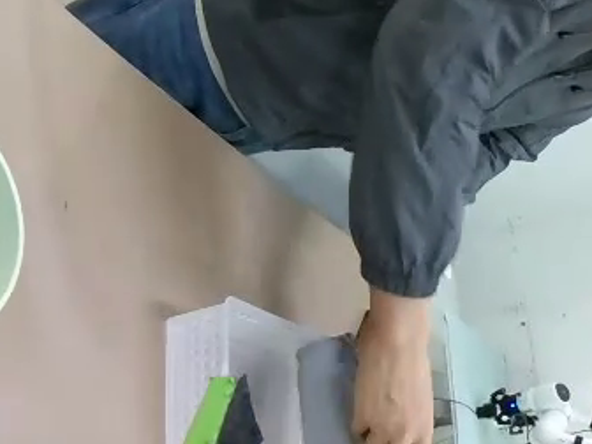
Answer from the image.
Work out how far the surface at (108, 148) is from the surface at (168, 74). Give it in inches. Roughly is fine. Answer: 9 inches
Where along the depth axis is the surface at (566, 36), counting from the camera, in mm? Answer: 614 millimetres
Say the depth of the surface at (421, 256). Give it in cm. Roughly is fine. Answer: 52 centimetres
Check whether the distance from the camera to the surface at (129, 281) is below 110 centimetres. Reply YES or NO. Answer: YES
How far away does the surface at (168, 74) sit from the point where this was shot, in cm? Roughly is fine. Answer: 76 centimetres
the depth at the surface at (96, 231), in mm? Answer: 525 millimetres
